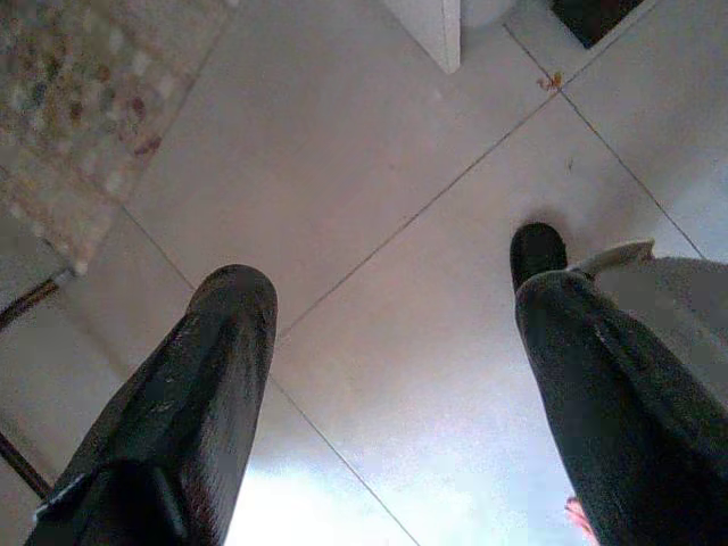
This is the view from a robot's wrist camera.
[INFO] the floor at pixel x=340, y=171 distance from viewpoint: 641 mm
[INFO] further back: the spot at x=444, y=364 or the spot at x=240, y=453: the spot at x=444, y=364
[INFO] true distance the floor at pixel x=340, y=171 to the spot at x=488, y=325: 297 mm
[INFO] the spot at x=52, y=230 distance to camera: 747 mm
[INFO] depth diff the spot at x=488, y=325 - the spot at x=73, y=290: -121 mm
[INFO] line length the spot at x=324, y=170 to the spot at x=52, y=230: 471 mm
